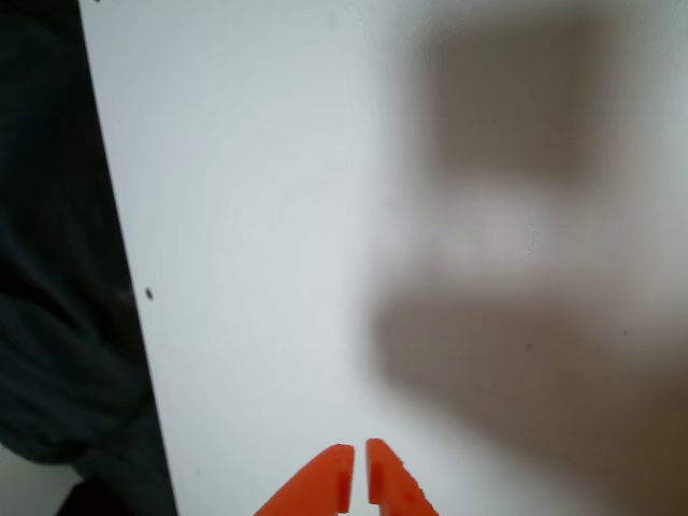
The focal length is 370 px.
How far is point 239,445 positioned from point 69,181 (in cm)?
24.2

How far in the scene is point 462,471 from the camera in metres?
0.142

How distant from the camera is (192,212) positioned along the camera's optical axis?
0.175 meters

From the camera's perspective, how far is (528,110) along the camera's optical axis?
9.1 cm

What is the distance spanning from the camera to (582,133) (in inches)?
3.45

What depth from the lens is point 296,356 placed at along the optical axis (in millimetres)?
170

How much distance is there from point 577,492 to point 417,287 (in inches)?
3.27

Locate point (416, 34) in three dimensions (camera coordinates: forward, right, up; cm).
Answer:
(9.9, 2.0, 6.0)

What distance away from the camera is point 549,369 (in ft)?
0.362

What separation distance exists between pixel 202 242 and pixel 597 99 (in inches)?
6.25

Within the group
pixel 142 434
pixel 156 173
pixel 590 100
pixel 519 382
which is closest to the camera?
pixel 590 100

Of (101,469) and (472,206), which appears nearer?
(472,206)

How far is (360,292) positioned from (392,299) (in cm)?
1.3

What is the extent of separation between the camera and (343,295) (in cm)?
14.3

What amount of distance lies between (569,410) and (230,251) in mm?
141

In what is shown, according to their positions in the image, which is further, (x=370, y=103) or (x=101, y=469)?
(x=101, y=469)

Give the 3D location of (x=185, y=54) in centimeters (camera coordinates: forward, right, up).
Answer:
(14.3, -6.0, 8.0)

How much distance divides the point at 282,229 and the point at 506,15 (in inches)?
3.85

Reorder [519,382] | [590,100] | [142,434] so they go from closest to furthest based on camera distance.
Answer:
[590,100] → [519,382] → [142,434]

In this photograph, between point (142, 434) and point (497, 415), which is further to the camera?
point (142, 434)

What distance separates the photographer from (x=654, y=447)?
102 mm

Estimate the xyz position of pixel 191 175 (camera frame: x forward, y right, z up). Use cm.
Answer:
(16.6, -6.7, 3.9)

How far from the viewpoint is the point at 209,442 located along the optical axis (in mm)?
250
